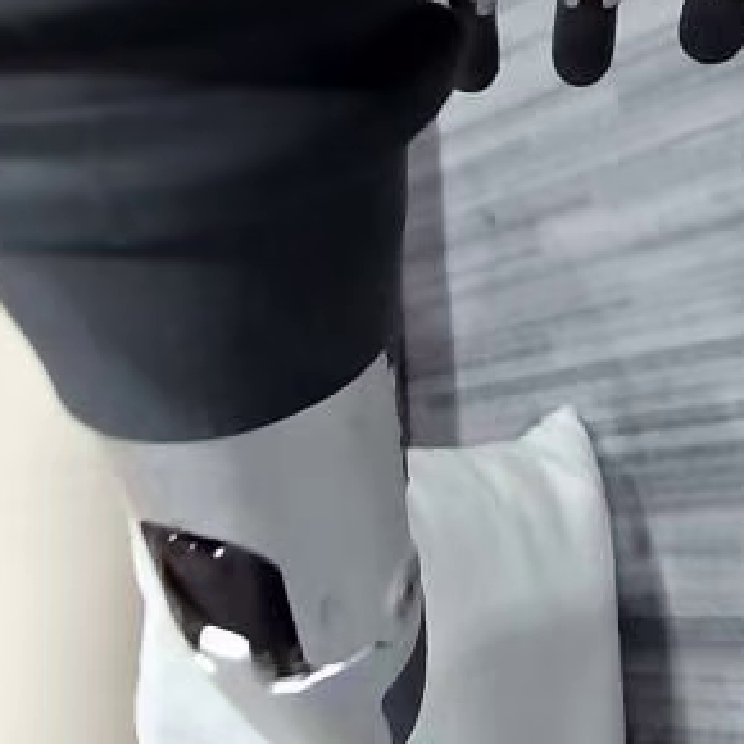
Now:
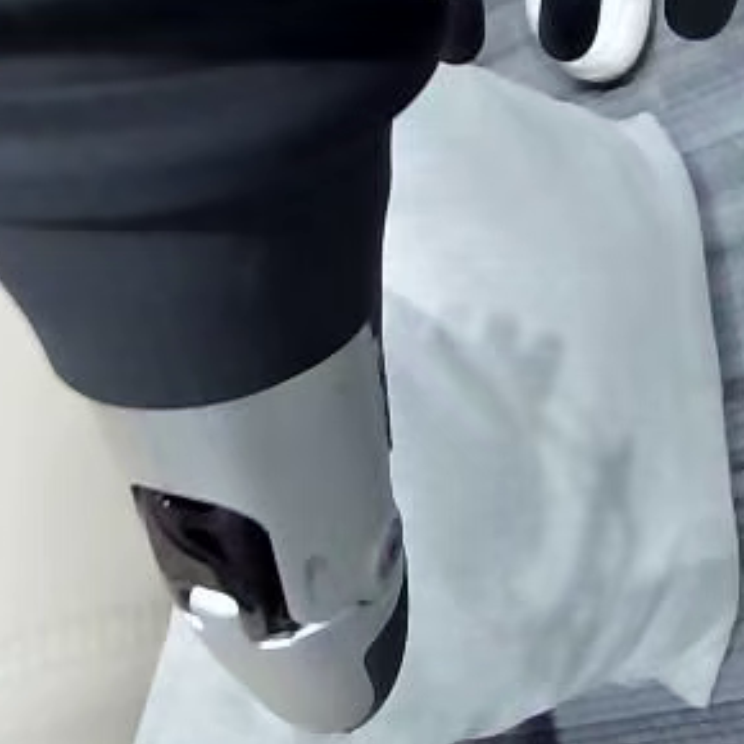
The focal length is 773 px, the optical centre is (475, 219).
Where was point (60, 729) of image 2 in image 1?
[48, 533]
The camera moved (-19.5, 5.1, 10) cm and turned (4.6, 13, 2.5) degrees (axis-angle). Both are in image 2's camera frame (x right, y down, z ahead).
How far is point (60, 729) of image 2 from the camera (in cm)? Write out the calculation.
Same point in image 1: (48, 533)
Lens distortion: small
Corrected for the turn = (48, 533) rotated by (-4.6, -13, -2.5) degrees = (-226, 700)
Shift in x = -226 - 60 = -286 px
Pixels from centre = -226 - 475 = -701 px
Depth = (focal length · move right - pixels from centre · move ahead) / shift = (773 · (-19.5) - (-701) · 10) / (-286) = (-15073.5 - (-7010)) / (-286) = -8063.5 / (-286) = 28.2 cm
